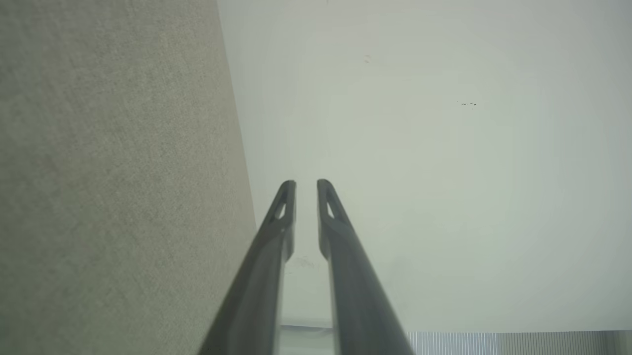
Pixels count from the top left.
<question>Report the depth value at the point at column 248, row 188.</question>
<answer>about 0.432 metres</answer>
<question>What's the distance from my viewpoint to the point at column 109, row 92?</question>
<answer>about 0.146 metres</answer>
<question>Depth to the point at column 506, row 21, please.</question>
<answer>about 0.474 metres</answer>
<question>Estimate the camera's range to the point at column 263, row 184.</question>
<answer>about 0.719 metres</answer>
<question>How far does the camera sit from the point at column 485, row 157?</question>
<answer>about 0.654 metres</answer>
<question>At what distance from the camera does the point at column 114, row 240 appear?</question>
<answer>about 0.153 metres</answer>
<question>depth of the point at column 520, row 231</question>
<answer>about 0.749 metres</answer>
